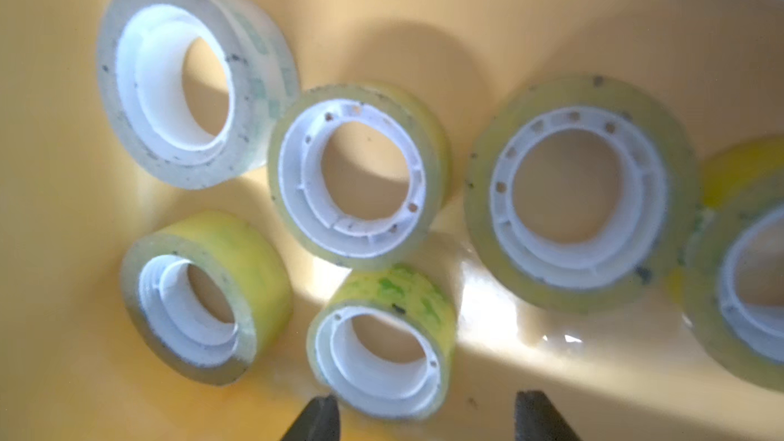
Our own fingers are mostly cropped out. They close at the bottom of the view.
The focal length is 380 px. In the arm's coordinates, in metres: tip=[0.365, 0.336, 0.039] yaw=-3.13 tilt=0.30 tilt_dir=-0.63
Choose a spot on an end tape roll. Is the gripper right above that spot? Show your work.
End tape roll: pixel (346, 239)
Where the gripper would land: (420, 422)
Error right in the picture ≈ -0.017 m
Error up in the picture ≈ 0.047 m
Picture right, in the arm's axes = (cos(yaw), sin(yaw)) = (cos(-3.13), sin(-3.13)) = (-1.000, -0.012)
Picture up, in the arm's axes = (-sin(yaw), cos(yaw)) = (0.012, -1.000)
Move = error right * picture right + error up * picture up = -0.017 * (-1.000, -0.012) + 0.047 * (0.012, -1.000) = (0.018, -0.047) m
Goal = tip + move = (0.365, 0.336) + (0.018, -0.047) = (0.383, 0.289) m
Length of the move = sqrt(0.018^2 + (-0.047)^2) = 0.050 m
Lined up (within 0.02 m)? 0.050 >= 0.02, so no
